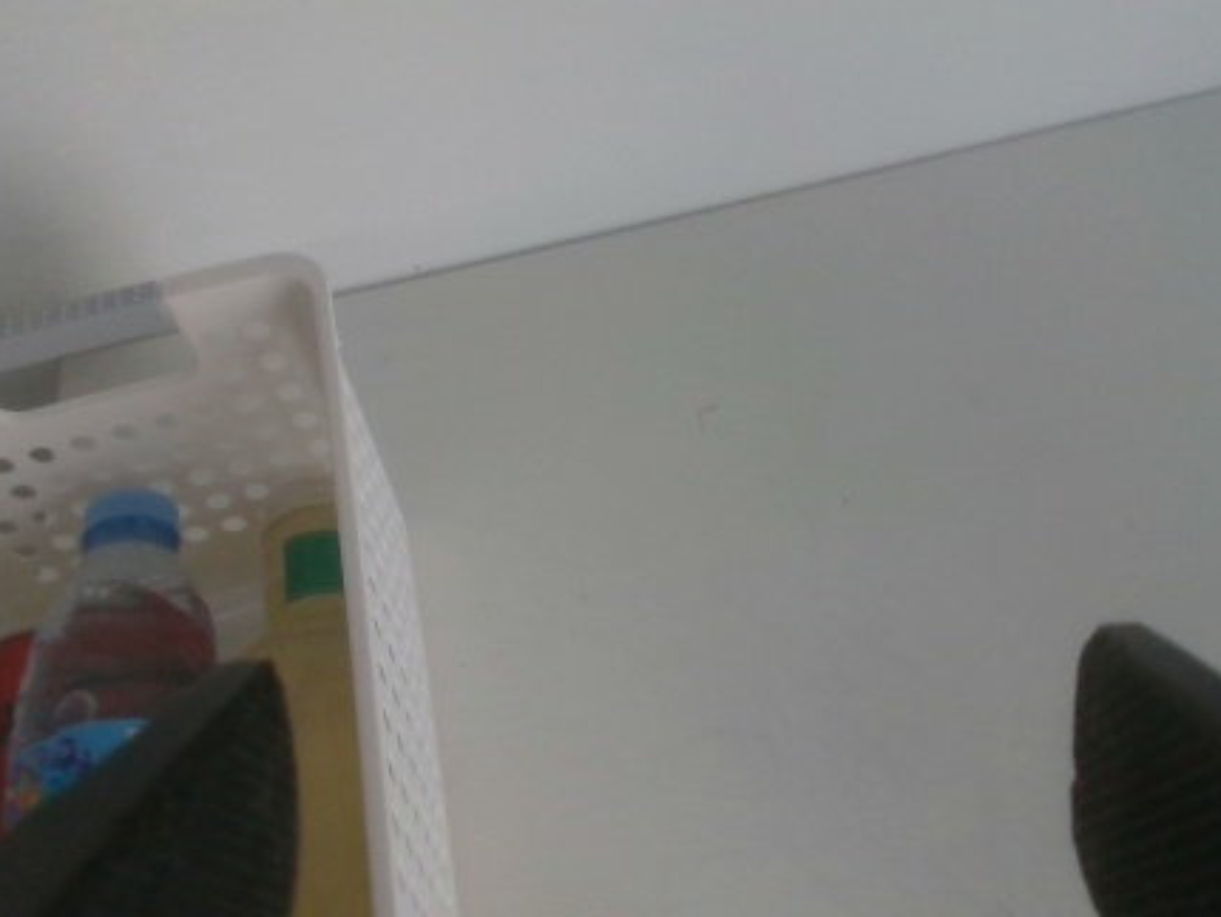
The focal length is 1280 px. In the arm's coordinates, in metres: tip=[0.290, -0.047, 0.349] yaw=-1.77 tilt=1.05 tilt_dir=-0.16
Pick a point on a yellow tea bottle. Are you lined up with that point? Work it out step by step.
Yellow tea bottle: at (319, 719)
Where the gripper would land if it went straight down: below the picture
Offset right in the picture ≈ -0.140 m
Offset up in the picture ≈ 0.137 m
Picture right, in the arm's axes = (cos(yaw), sin(yaw)) = (cos(-1.77), sin(-1.77)) = (-0.198, -0.980)
Picture up, in the arm's axes = (-sin(yaw), cos(yaw)) = (0.980, -0.198)
Move = offset right * picture right + offset up * picture up = -0.140 * (-0.198, -0.980) + 0.137 * (0.980, -0.198) = (0.162, 0.110) m
Target = tip + move = (0.290, -0.047) + (0.162, 0.110) = (0.452, 0.063) m
Distance to move = sqrt(0.162^2 + 0.110^2) = 0.196 m
Lined up (within 0.02 m)? 0.196 >= 0.02, so no
